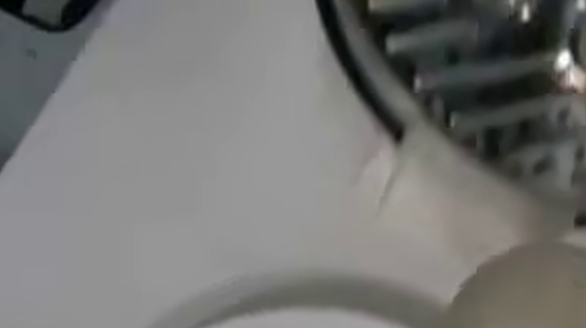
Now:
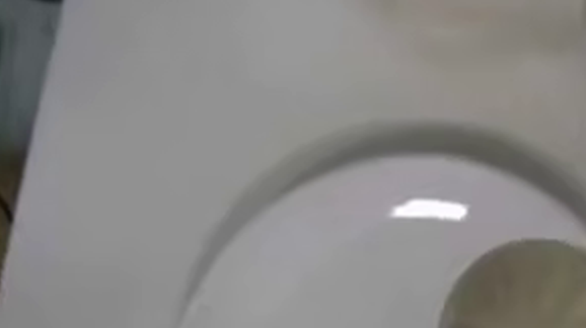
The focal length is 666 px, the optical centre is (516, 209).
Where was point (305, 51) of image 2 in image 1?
[281, 192]
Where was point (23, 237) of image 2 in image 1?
out of view
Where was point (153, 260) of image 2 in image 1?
out of view
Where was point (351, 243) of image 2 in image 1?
out of view
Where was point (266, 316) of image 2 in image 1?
out of view
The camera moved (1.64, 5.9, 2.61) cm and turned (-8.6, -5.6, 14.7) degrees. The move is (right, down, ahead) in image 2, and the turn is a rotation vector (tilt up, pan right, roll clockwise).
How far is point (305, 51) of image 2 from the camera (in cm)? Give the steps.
Match in image 1: (281, 192)
Lens distortion: small
Without the rotation = (281, 192) rotated by (8.6, 5.6, -14.7) degrees = (340, 145)
Parallax in y = 145 - 51 = 94 px
Pixels from centre = 145 - 209 = -64 px
Depth = (focal length * move down - pixels from centre * move ahead) / parallax = (666 * 5.9 - (-64) * 2.61) / 94 = (3929.4 - (-167.04)) / 94 = 4096.44 / 94 = 43.6 cm
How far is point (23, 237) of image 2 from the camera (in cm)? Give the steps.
Match in image 1: out of view, so can't triangulate
Estimated depth: about 40.2 cm
